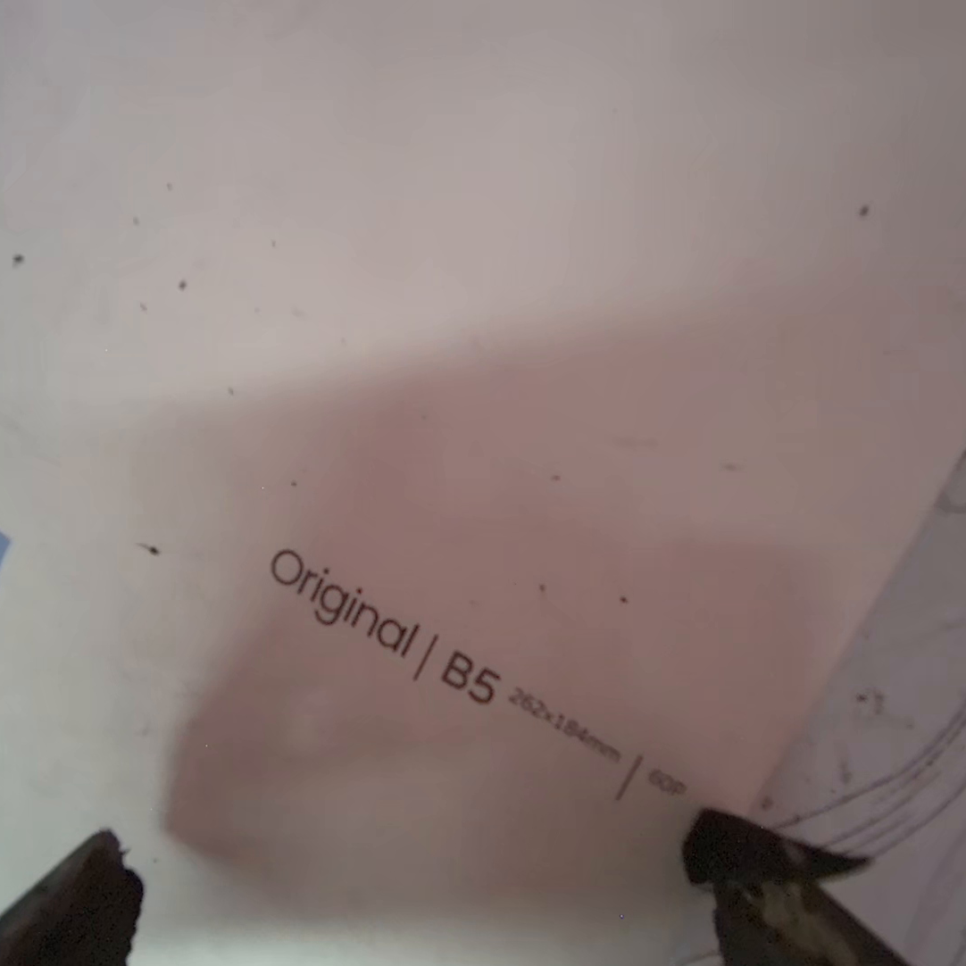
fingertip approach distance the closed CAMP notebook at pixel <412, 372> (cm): 4
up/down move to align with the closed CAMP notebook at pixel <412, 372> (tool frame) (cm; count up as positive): 6
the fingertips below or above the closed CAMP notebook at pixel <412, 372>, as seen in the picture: below
